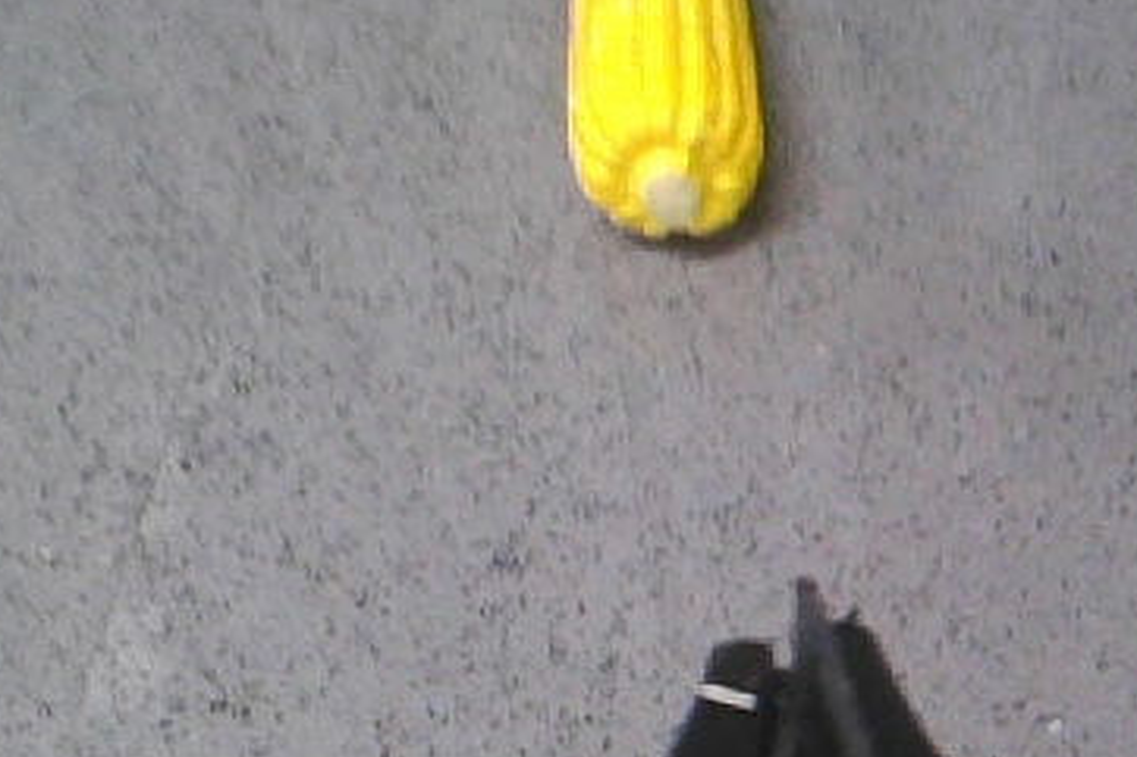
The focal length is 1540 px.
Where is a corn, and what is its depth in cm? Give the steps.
Position in the image: (661, 92)
Edges: (573, 25), (749, 25)
Size in pixels = 749 - 573 = 176 px
Physical size: about 4.7 cm
Depth = focal length * physical size / size in pixels = 1540 * 4.7 / 176 = 41.1 cm
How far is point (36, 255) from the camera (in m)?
0.410
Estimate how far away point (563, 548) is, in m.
0.345
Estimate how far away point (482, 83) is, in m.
0.454
